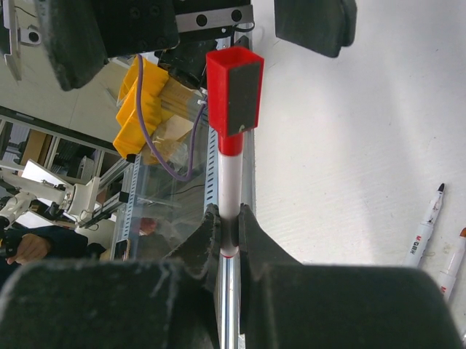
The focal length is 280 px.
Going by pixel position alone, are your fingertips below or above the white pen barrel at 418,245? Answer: Above
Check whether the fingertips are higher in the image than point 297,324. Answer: Yes
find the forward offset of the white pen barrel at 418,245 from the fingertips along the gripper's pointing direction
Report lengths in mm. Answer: 16 mm
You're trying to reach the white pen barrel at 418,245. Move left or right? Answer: Right
